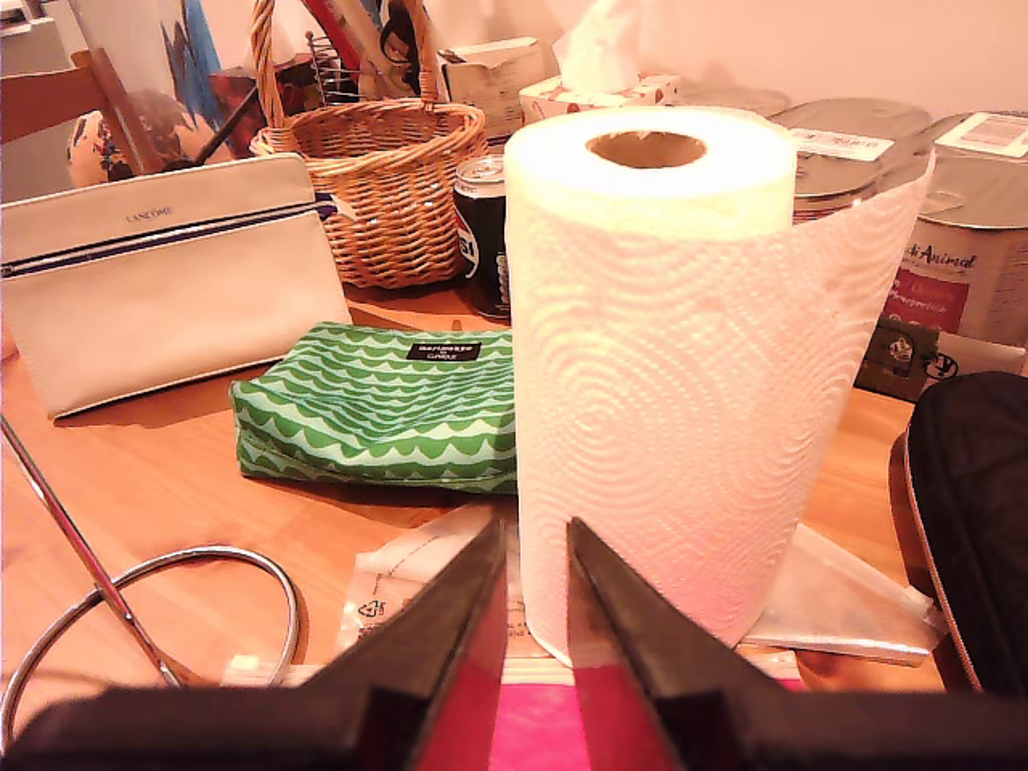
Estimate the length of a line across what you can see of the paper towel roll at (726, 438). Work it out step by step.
Actual span ≈ 21.0 cm
Opposite edges: (712, 111), (736, 639)
Span in pixels = √((736 − 712)² + (639 − 111)²) = 529 px
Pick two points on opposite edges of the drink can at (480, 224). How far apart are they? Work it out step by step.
Actual span ≈ 12.0 cm
Opposite edges: (478, 158), (485, 315)
Span in pixels = √((485 − 478)² + (315 − 158)²) = 157 px
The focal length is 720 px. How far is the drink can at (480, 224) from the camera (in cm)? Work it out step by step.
Distance from the camera = focal length × actual span / span in pixels = 720 × 12.0 / 157 = 55.0 cm
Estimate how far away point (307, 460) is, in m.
0.412
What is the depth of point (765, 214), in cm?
20.9
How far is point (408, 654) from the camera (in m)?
0.085
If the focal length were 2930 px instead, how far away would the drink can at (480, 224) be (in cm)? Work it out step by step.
Distance from the camera = focal length × actual span / span in pixels = 2930 × 12.0 / 157 = 223.9 cm
